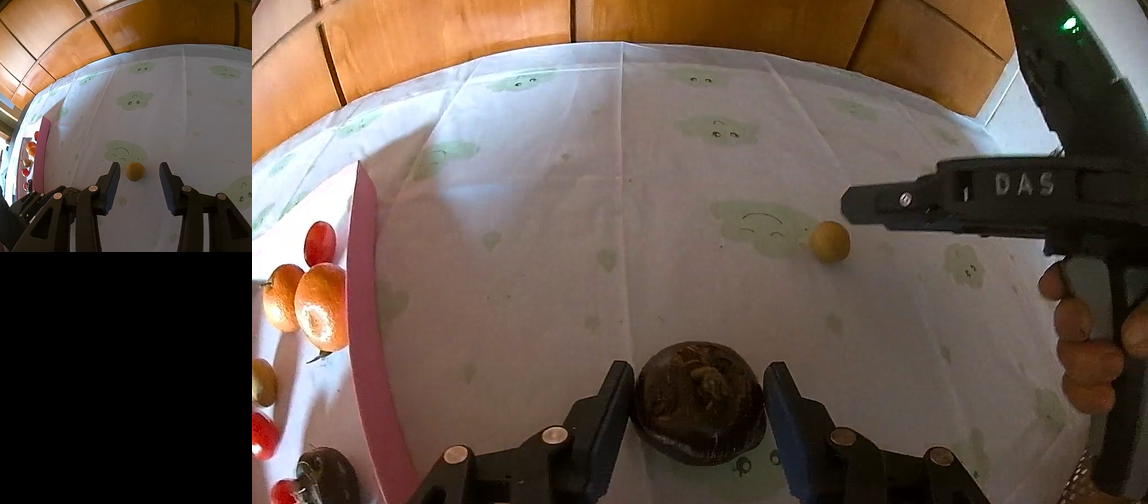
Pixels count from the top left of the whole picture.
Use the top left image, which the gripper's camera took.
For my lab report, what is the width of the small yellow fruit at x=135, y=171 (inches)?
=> 0.9in
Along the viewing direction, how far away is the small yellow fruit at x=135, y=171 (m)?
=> 0.139m
